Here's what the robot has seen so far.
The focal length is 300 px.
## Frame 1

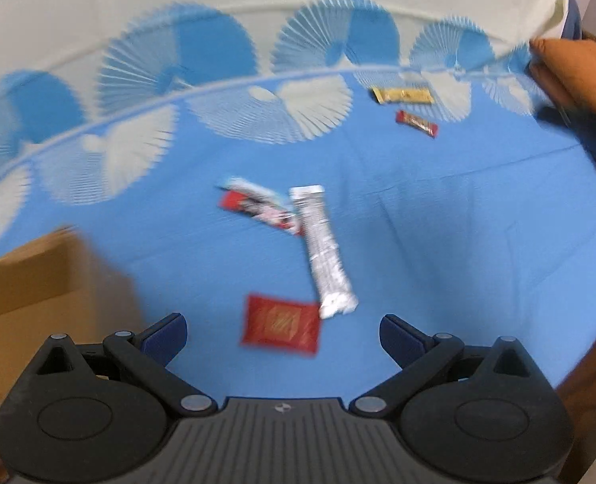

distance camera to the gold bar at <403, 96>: 45.2 cm
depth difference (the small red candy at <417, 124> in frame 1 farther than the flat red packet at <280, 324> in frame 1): 13.5 cm
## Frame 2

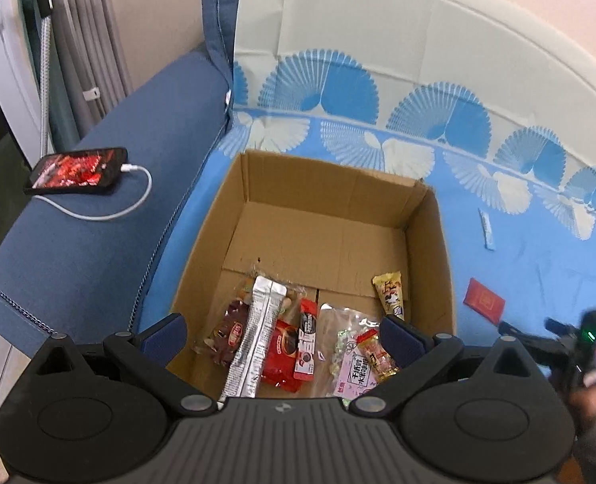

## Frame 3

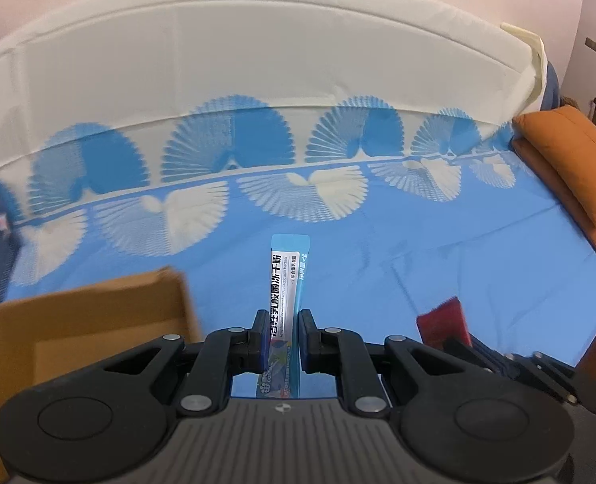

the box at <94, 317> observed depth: 29.7 cm
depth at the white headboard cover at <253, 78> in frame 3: 46.8 cm
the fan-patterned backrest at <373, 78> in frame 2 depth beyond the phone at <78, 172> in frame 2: 25.9 cm
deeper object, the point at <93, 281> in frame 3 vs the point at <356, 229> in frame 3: the point at <356, 229> in frame 3
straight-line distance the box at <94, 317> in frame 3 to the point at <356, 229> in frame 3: 42.4 cm
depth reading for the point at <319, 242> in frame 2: 40.5 cm
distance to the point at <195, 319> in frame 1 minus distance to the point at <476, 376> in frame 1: 22.4 cm
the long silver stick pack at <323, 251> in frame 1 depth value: 32.4 cm
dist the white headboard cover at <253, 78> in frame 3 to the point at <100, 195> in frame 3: 36.5 cm
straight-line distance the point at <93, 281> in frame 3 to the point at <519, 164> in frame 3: 103.2 cm
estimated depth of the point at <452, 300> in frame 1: 31.3 cm
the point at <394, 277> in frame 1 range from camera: 32.1 cm
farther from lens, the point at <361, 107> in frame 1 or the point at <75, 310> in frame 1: the point at <361, 107> in frame 1
